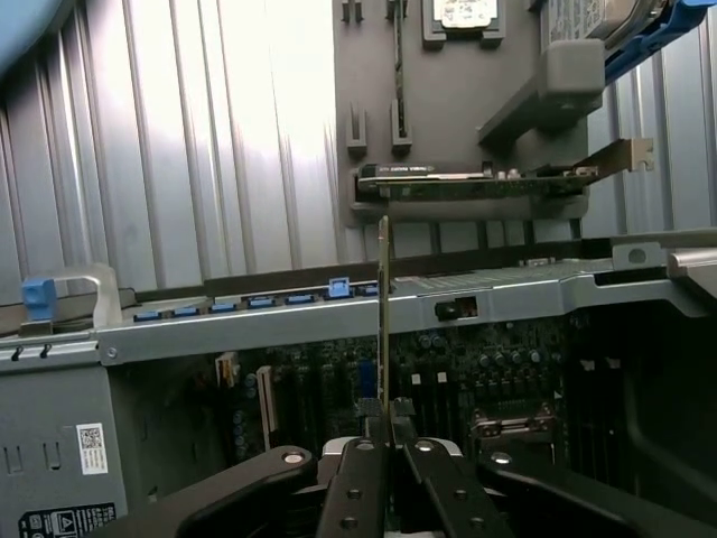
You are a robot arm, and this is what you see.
Q: Depth reading at the surface at (202, 43)?
A: Its depth is about 37.1cm.
Q: How much distance separates the camera from the surface at (197, 36)?
A: 37.1cm from the camera.
Q: Please estimate how far the surface at (202, 43) lies from the surface at (98, 179).
A: Roughly 14.7cm.
